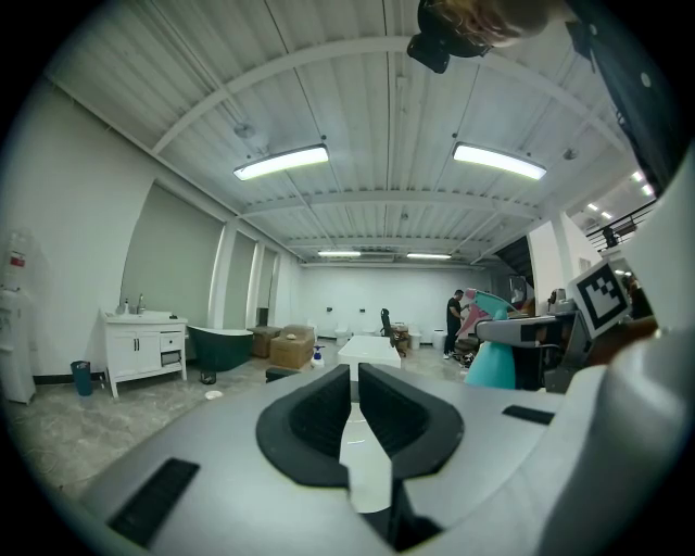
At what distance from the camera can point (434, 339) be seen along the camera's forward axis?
422.8 cm

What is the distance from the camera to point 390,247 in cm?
429.5

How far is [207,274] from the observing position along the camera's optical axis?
7.664 ft

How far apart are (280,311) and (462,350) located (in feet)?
15.782

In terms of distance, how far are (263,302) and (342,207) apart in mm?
2939

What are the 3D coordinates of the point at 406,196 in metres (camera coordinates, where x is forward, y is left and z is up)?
(2.164, -0.834, 1.217)

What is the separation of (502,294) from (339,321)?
480.3 cm

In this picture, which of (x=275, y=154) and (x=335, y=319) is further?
(x=335, y=319)

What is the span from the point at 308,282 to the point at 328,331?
5.173ft

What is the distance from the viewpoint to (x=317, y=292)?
4.819 metres

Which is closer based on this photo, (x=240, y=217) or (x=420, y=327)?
(x=240, y=217)

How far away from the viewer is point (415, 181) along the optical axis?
198.7cm

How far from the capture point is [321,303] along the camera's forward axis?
475.8 centimetres

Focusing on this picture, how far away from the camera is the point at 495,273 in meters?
4.055

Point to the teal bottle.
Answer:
[491,365]

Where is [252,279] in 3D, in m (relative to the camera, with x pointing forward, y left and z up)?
(3.402, 2.192, -0.004)

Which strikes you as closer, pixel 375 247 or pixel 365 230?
pixel 365 230

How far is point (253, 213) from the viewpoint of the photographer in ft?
8.664
